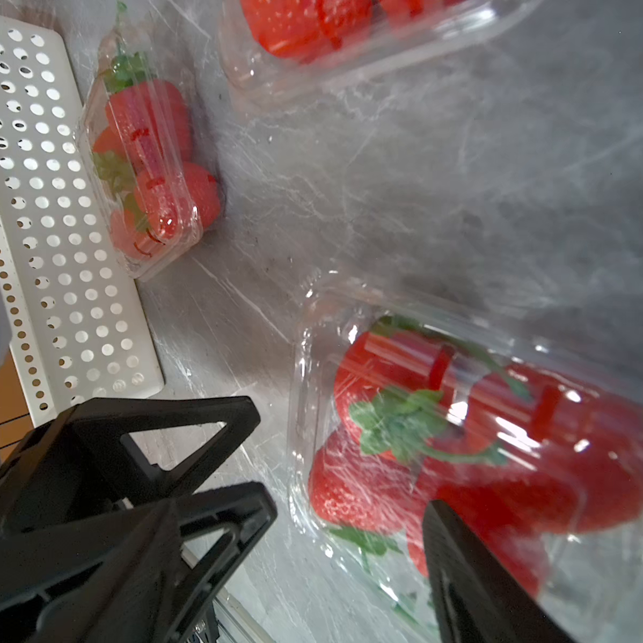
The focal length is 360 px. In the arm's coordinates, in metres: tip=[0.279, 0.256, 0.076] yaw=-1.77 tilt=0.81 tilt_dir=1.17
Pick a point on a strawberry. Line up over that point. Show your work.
Strawberry: pixel (360, 486)
Going straight down, the gripper lands at: (376, 459)
Offset right in the picture ≈ -0.005 m
Offset up in the picture ≈ -0.012 m
Picture right, in the arm's axes = (cos(yaw), sin(yaw)) = (cos(-1.77), sin(-1.77)) = (-0.198, -0.980)
Picture up, in the arm's axes = (-sin(yaw), cos(yaw)) = (0.980, -0.198)
Move = offset right × picture right + offset up × picture up = -0.005 × (-0.198, -0.980) + (-0.012) × (0.980, -0.198) = (-0.011, 0.007) m
Target = tip + move = (0.279, 0.256) + (-0.011, 0.007) = (0.268, 0.263) m
Length of the move = √((-0.011)² + 0.007²) = 0.013 m
Lined up before the move (within 0.02 m)? 0.013 < 0.02, so yes
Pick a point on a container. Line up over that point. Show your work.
Container: pixel (443, 408)
Going straight down, the gripper lands at: (376, 459)
Offset right in the picture ≈ 0.018 m
Offset up in the picture ≈ 0.024 m
Picture right, in the arm's axes = (cos(yaw), sin(yaw)) = (cos(-1.77), sin(-1.77)) = (-0.198, -0.980)
Picture up, in the arm's axes = (-sin(yaw), cos(yaw)) = (0.980, -0.198)
Move = offset right × picture right + offset up × picture up = 0.018 × (-0.198, -0.980) + 0.024 × (0.980, -0.198) = (0.020, -0.022) m
Target = tip + move = (0.279, 0.256) + (0.020, -0.022) = (0.299, 0.234) m
Length of the move = √(0.020² + (-0.022)²) = 0.030 m
Lined up before the move (within 0.02 m)? 0.030 ≥ 0.02, so no
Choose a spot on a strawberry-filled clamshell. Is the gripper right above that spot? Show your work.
Strawberry-filled clamshell: pixel (149, 164)
Going straight down, the gripper lands at: (376, 459)
Offset right in the picture ≈ -0.132 m
Offset up in the picture ≈ 0.088 m
Picture right, in the arm's axes = (cos(yaw), sin(yaw)) = (cos(-1.77), sin(-1.77)) = (-0.198, -0.980)
Picture up, in the arm's axes = (-sin(yaw), cos(yaw)) = (0.980, -0.198)
Move = offset right × picture right + offset up × picture up = -0.132 × (-0.198, -0.980) + 0.088 × (0.980, -0.198) = (0.112, 0.112) m
Target = tip + move = (0.279, 0.256) + (0.112, 0.112) = (0.391, 0.368) m
Length of the move = √(0.112² + 0.112²) = 0.158 m
Lined up (within 0.02 m)? 0.158 ≥ 0.02, so no
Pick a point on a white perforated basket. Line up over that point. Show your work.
White perforated basket: pixel (81, 338)
Going straight down, the gripper lands at: (376, 459)
Offset right in the picture ≈ -0.257 m
Offset up in the picture ≈ -0.027 m, ignoring height (the point only appears above the landing spot because of the viewpoint)
Picture right, in the arm's axes = (cos(yaw), sin(yaw)) = (cos(-1.77), sin(-1.77)) = (-0.198, -0.980)
Picture up, in the arm's axes = (-sin(yaw), cos(yaw)) = (0.980, -0.198)
Move = offset right × picture right + offset up × picture up = -0.257 × (-0.198, -0.980) + (-0.027) × (0.980, -0.198) = (0.024, 0.257) m
Target = tip + move = (0.279, 0.256) + (0.024, 0.257) = (0.303, 0.513) m
Length of the move = √(0.024² + 0.257²) = 0.258 m
Lined up before the move (within 0.02 m)? 0.258 ≥ 0.02, so no
